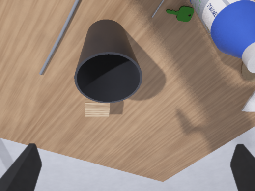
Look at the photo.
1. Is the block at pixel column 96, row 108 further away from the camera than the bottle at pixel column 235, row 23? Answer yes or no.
yes
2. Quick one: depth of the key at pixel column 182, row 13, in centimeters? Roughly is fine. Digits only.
37
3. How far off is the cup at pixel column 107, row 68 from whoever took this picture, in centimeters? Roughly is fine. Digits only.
38
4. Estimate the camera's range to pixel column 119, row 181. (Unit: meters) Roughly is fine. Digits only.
2.48
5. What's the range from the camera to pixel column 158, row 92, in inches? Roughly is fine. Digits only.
19
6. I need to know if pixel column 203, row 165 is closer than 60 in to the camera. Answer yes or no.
no
